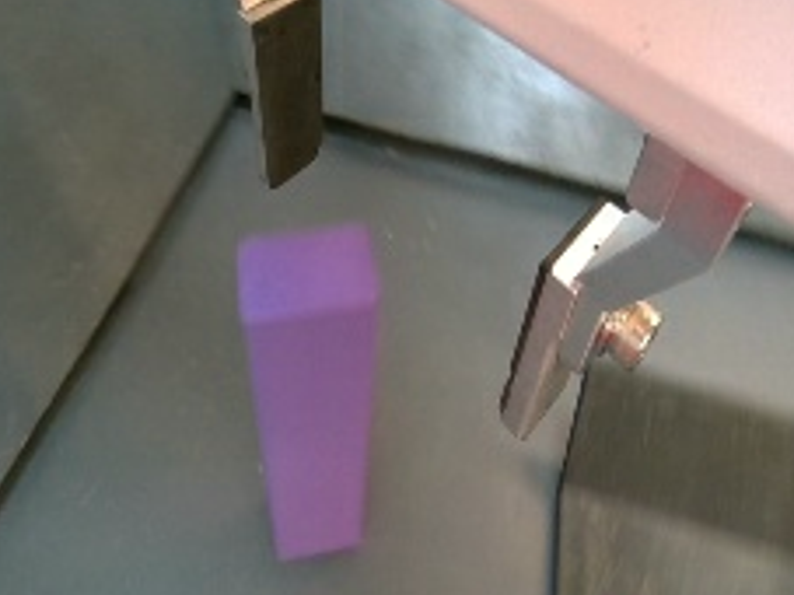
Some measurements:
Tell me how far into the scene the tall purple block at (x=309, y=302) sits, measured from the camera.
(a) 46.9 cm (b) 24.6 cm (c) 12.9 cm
c
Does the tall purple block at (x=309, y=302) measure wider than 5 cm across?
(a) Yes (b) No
b
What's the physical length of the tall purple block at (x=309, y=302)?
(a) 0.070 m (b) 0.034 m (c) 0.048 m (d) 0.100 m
d
